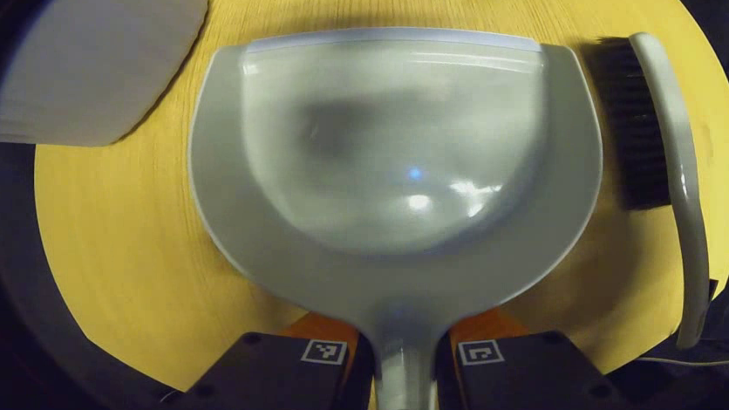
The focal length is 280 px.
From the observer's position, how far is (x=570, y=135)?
121mm

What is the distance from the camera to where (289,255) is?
13.6 centimetres

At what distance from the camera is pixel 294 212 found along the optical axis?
6.12 inches

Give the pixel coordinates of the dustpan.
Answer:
[394, 152]

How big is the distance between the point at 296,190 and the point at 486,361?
0.133m

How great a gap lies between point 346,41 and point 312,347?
171 millimetres

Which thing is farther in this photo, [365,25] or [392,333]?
[365,25]

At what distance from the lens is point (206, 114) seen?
128 mm

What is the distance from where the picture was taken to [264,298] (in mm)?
176

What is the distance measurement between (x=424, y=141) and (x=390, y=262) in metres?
0.077

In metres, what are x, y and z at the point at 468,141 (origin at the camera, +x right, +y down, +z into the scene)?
(0.059, -0.040, 0.146)

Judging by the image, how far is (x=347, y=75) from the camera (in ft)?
0.472

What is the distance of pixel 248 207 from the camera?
0.141 meters

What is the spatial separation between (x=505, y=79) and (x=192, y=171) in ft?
0.598

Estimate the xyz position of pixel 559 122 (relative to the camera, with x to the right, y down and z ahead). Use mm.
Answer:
(114, -54, 128)

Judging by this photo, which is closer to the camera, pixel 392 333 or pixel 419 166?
pixel 392 333

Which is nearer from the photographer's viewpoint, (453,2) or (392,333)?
(392,333)

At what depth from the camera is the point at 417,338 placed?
0.322ft
